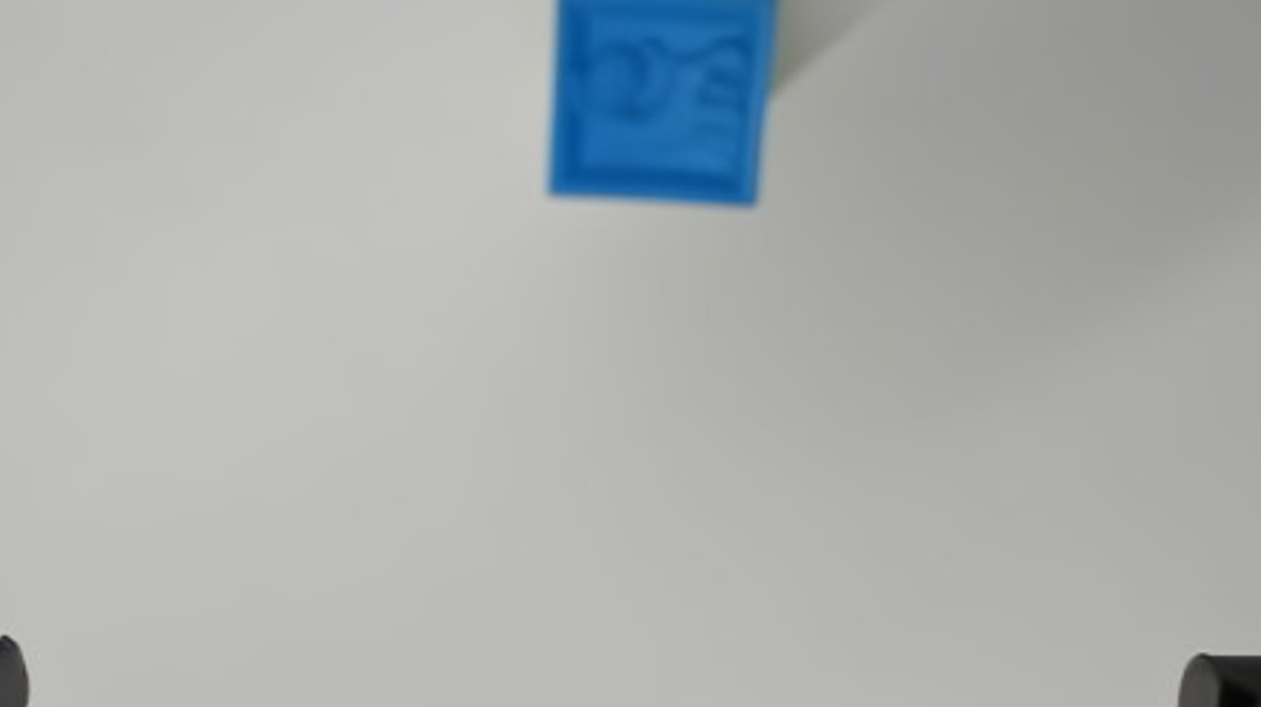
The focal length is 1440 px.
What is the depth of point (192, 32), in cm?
46.0
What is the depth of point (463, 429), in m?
0.501
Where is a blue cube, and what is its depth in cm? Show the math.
Location: (663, 58)
Edge pixels: (558, 76), (768, 90)
Apparent span = √((768 − 558)² + (90 − 76)²) = 210 px
Real span ≈ 5.2 cm
Distance = focal length × real span / apparent span = 1440 × 5.2 / 210 = 35.7 cm
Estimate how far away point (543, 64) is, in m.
0.461
